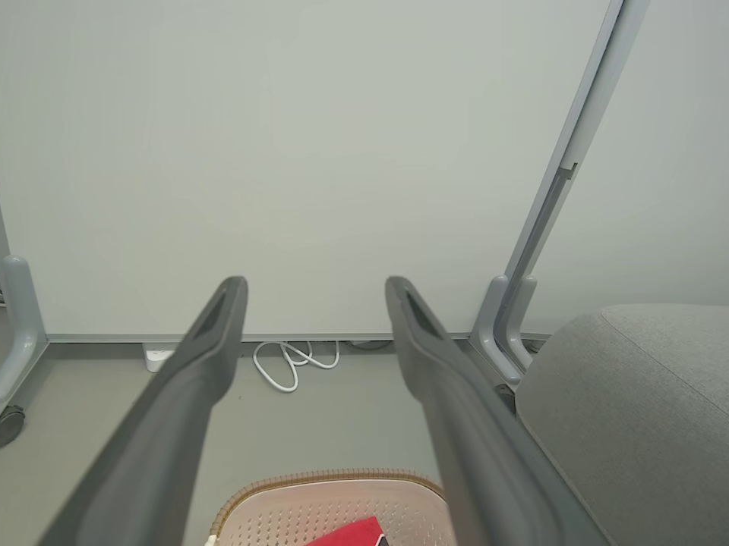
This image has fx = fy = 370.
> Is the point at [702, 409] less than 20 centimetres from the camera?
nope
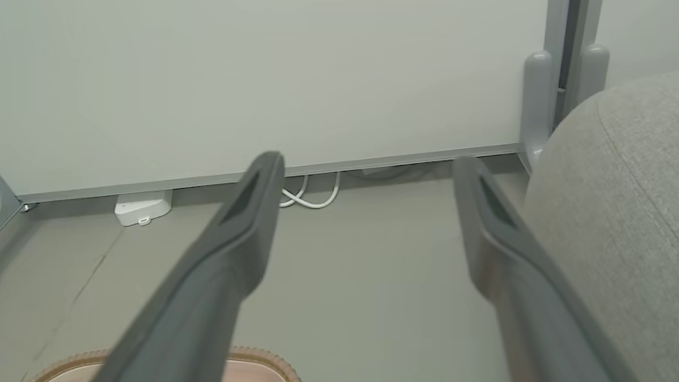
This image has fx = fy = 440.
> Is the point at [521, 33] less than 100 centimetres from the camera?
yep
